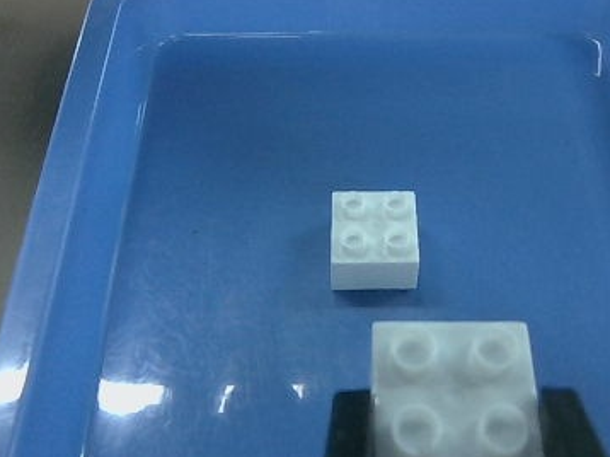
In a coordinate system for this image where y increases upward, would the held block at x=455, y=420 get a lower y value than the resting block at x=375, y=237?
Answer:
yes
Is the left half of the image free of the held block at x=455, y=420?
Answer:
yes
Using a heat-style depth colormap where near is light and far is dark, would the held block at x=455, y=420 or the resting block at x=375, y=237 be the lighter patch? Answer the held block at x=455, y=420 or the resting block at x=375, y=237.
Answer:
the held block
